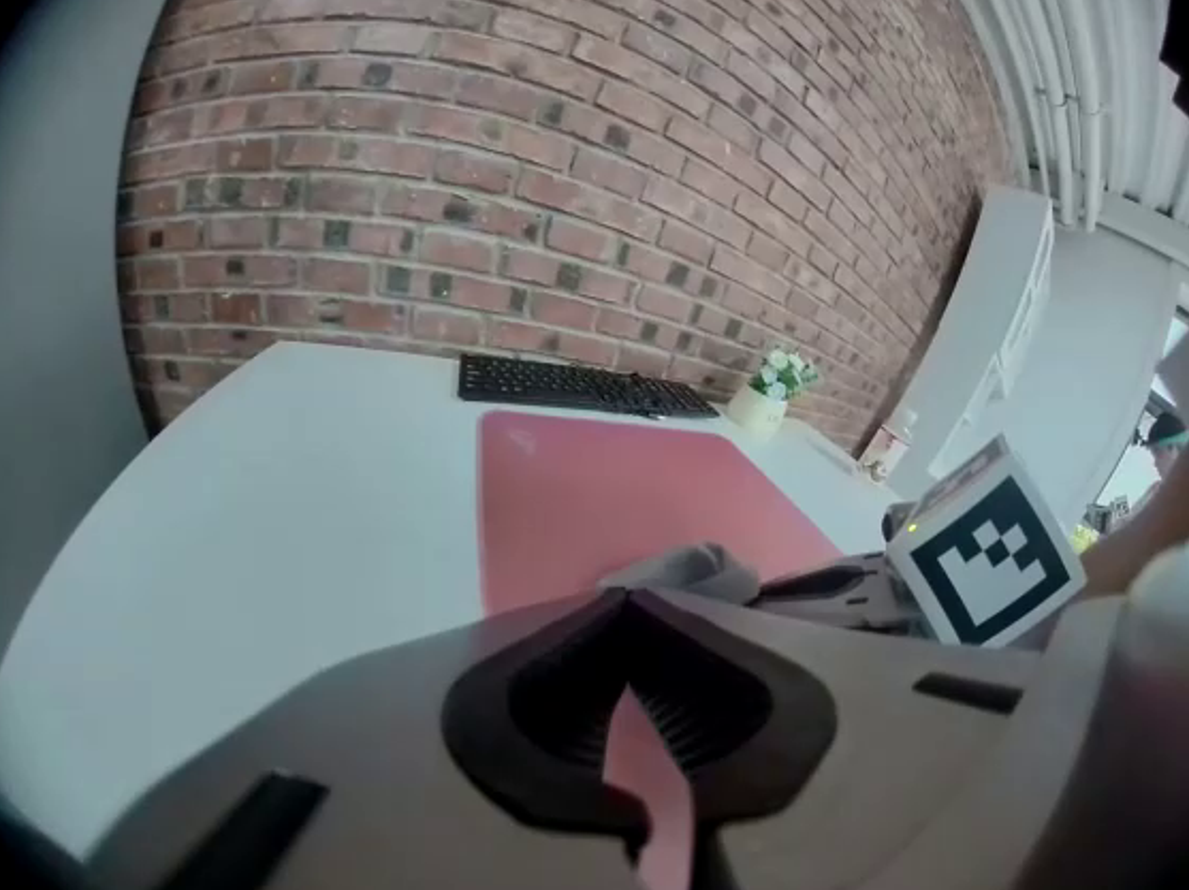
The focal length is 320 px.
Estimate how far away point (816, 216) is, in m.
0.573
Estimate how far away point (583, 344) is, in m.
0.562
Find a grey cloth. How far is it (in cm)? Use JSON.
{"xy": [699, 568], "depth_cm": 20.3}
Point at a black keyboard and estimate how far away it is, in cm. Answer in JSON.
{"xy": [489, 378], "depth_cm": 40.9}
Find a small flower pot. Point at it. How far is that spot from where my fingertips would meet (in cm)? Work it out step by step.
Where the fingertips would meet: pixel (646, 582), depth: about 11.0 cm
Small flower pot: pixel (750, 408), depth: about 62.6 cm
Forward = object depth - fingertip depth = 62.6 - 11.0 = 51.6 cm
Right of the fingertips: about 24.7 cm
Down from the fingertips: about -10.6 cm
Distance = sqrt(forward^2 + right^2 + down^2) = sqrt(51.6^2 + 24.7^2 + (-10.6)^2) = 58.2 cm
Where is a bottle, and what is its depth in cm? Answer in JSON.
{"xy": [889, 447], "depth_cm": 54.6}
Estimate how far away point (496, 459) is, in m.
0.303
